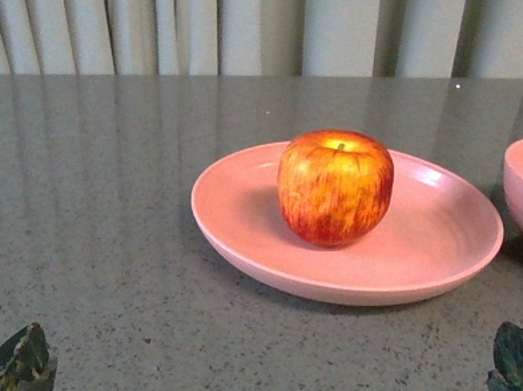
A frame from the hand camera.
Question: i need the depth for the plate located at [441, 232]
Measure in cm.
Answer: 34.5 cm

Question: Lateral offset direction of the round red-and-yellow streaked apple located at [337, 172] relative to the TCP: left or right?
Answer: right

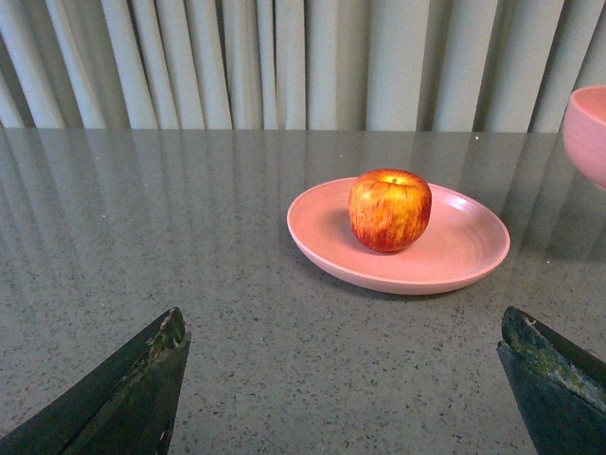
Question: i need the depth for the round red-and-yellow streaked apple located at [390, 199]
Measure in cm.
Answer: 29.3 cm

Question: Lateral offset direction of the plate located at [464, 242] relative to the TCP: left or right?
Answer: right

